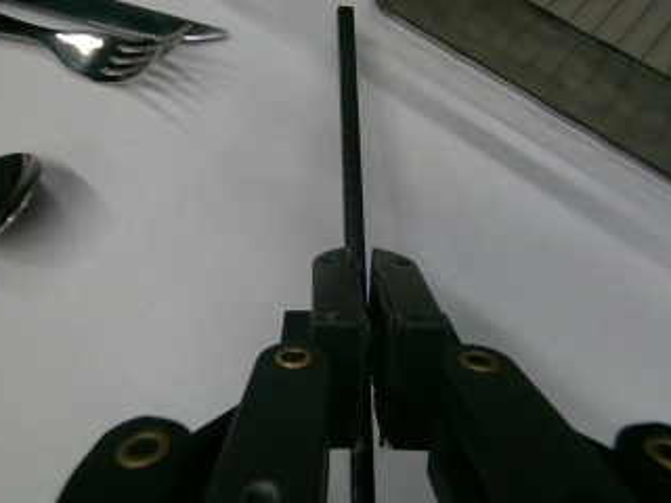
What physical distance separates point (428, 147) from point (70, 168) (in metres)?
0.130

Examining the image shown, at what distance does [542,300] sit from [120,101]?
0.166 m

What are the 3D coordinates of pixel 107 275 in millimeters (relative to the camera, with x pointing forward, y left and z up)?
(145, 74, -8)

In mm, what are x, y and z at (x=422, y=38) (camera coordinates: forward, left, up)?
(182, -34, 84)

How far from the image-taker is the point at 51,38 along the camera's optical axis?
18.0 centimetres

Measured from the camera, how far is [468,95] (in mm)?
172

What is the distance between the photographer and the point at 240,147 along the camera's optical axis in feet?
0.535

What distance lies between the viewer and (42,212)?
153mm

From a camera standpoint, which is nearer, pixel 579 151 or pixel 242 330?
pixel 242 330

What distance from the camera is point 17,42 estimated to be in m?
0.183

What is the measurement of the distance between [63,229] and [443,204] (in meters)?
0.129

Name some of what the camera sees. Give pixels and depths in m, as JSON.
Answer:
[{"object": "white worktop", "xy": [185, 315], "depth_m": 0.140}, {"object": "thin black chopstick", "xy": [351, 135], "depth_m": 0.156}]

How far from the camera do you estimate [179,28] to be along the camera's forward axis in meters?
0.180

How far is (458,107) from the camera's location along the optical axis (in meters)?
0.170

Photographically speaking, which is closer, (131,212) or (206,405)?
(206,405)

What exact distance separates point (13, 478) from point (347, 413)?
0.356ft

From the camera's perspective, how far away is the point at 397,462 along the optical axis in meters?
0.111

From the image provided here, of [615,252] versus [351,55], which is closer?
[615,252]
